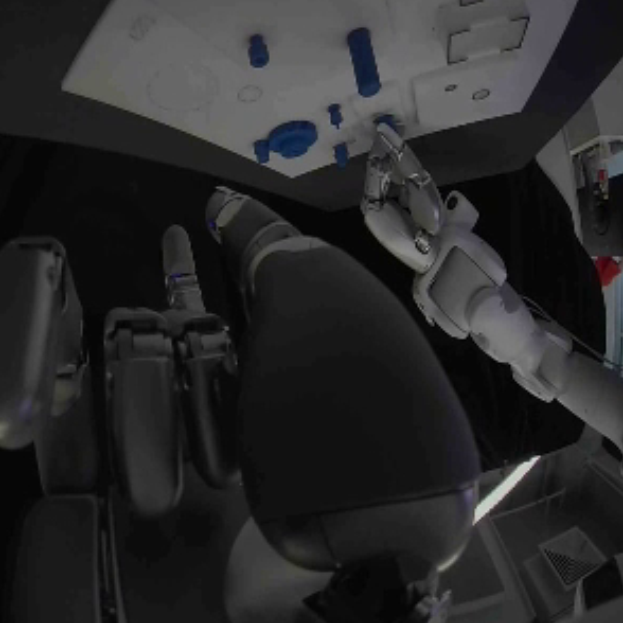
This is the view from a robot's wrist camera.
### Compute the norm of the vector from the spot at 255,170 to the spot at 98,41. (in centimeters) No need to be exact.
My estimate is 33 centimeters.

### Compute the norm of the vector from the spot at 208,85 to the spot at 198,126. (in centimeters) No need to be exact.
My estimate is 6 centimeters.

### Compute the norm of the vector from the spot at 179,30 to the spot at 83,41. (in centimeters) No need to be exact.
My estimate is 7 centimeters.

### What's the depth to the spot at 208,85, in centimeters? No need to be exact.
Roughly 20 centimeters.

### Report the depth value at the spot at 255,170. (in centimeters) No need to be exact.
Estimated at 43 centimeters.

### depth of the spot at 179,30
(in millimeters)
135 millimeters from the camera.

